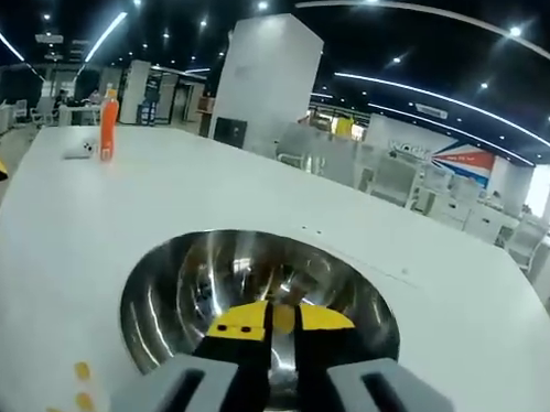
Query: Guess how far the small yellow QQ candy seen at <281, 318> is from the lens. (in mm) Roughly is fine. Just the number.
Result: 110
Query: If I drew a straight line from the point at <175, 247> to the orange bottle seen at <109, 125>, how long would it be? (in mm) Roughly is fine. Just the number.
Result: 660
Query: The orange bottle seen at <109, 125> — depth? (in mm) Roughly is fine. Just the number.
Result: 577
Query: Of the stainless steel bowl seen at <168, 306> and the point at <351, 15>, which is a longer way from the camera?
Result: point at <351, 15>
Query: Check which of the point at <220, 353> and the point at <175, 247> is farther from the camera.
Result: point at <175, 247>
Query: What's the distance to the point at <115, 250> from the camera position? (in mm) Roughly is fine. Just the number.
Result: 274
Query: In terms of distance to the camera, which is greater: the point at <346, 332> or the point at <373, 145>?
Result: point at <373, 145>
